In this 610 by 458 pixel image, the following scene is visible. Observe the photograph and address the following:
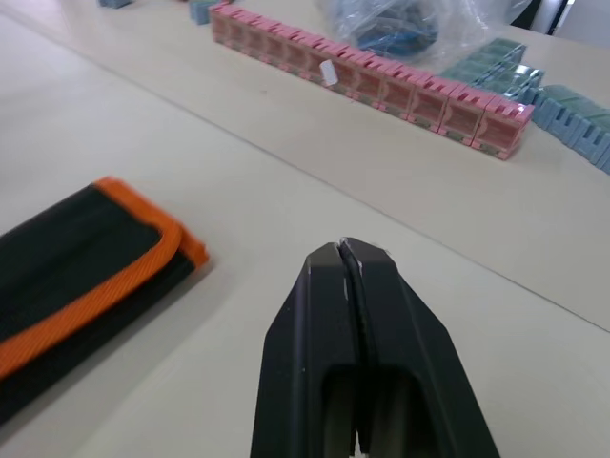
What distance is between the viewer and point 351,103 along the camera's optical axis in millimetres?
299

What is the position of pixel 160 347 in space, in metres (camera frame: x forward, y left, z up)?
(0.139, 0.054, -0.046)

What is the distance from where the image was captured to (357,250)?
8.3 cm

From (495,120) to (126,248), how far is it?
237 millimetres

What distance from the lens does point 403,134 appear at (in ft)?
0.889

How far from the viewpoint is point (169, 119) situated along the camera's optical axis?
0.259 m

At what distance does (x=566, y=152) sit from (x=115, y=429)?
31.6 centimetres

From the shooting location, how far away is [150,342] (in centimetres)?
14.1

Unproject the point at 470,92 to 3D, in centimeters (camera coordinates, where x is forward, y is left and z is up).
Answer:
(25.7, -11.6, 9.2)

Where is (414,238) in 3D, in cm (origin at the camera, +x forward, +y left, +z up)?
(19.1, -5.7, -0.7)

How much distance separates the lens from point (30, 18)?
1.273ft

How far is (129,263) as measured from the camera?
0.504 feet

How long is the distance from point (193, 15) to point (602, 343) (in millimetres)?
458

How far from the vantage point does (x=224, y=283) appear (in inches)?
6.33

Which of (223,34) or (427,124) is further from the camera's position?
(223,34)

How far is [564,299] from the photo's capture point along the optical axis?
17.1 cm

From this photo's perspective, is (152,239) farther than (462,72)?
No

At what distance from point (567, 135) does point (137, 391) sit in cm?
31.5

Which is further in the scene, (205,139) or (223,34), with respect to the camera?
(223,34)

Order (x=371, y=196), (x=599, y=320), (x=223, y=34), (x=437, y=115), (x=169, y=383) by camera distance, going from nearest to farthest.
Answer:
(x=169, y=383)
(x=599, y=320)
(x=371, y=196)
(x=437, y=115)
(x=223, y=34)

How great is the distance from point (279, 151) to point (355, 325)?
19.0 cm

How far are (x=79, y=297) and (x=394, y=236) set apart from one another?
0.143 metres

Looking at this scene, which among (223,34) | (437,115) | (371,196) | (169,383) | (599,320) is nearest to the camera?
(169,383)
